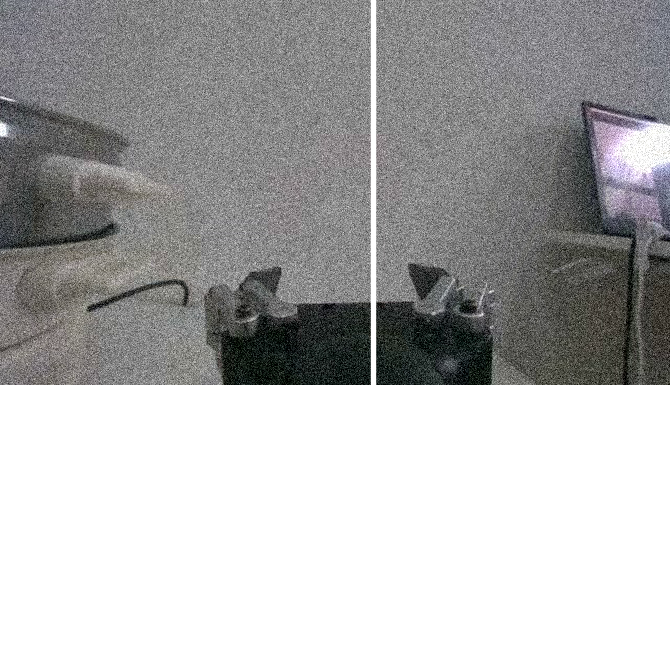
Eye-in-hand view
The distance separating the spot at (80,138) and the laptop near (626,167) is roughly 84 cm.
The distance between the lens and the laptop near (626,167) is 65 cm.
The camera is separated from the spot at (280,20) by 59 cm.
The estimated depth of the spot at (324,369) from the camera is 12 cm.
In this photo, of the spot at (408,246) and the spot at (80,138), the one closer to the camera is the spot at (80,138).
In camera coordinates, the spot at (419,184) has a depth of 65 cm.
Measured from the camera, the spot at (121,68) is 55 cm away.
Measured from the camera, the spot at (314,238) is 61 cm away.
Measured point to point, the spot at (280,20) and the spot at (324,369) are 61 cm apart.
